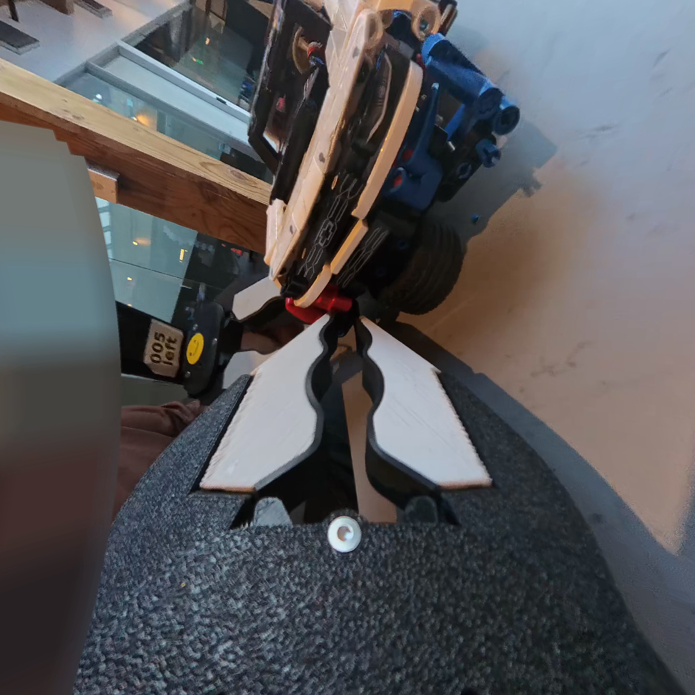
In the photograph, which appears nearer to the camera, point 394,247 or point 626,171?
point 626,171

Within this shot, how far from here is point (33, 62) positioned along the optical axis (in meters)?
2.78

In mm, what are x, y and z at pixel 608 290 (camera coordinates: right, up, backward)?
(71, 15, -79)

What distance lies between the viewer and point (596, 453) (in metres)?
0.07

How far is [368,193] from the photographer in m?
0.10

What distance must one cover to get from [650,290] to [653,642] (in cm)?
7.7

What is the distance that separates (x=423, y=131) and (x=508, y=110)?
0.03 meters

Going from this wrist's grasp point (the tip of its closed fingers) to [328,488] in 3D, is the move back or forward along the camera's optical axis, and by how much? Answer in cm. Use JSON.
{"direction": "forward", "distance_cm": 5.7}

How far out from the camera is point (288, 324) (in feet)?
0.75

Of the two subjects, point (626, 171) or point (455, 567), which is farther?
point (626, 171)

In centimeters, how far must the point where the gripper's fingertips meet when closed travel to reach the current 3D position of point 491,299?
6.9

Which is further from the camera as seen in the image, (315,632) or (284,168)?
(284,168)

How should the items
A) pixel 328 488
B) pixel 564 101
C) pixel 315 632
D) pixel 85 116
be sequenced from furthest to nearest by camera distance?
pixel 85 116, pixel 328 488, pixel 564 101, pixel 315 632

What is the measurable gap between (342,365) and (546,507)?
0.15m

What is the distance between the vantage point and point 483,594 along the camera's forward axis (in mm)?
45

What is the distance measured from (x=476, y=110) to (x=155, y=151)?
102.8 cm

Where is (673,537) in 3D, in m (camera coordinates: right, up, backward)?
(0.068, -0.040, -0.061)

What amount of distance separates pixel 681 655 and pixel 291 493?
0.274 feet

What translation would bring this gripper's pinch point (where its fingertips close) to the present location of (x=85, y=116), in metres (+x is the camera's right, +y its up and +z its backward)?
(-0.673, 0.580, -0.596)

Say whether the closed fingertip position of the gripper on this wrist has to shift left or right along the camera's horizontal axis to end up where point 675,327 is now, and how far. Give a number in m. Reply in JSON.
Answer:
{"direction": "right", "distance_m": 0.076}

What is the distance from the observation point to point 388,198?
10.5 centimetres

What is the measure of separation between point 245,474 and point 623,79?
5.97 inches

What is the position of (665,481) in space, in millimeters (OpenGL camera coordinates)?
(69, -29, -63)

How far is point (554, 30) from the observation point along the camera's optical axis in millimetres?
110

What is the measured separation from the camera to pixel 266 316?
205 millimetres

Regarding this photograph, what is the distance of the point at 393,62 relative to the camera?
0.08 meters

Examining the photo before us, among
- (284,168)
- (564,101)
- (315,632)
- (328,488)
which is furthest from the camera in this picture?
(328,488)
